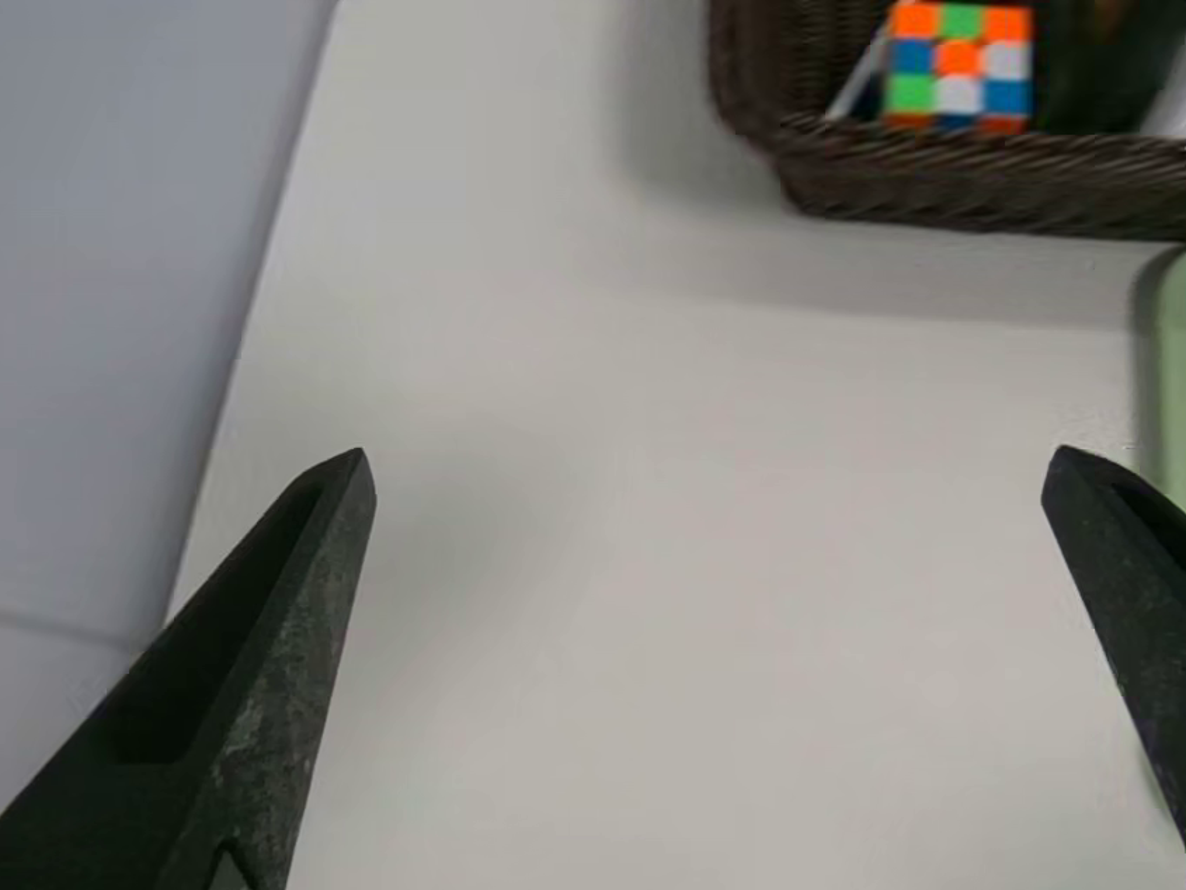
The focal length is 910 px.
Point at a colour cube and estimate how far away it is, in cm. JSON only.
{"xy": [960, 44], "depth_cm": 37.4}
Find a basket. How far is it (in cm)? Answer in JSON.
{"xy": [1116, 184], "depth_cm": 32.9}
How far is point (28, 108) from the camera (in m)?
0.34
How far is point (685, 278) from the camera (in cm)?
43.8
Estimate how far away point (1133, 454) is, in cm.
39.0
